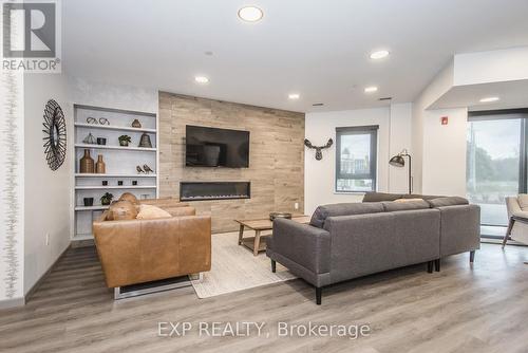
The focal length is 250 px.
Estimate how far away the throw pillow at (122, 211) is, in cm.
239.3
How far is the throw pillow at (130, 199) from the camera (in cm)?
344.5
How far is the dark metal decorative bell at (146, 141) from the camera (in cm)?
437.9
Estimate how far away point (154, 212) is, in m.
2.561
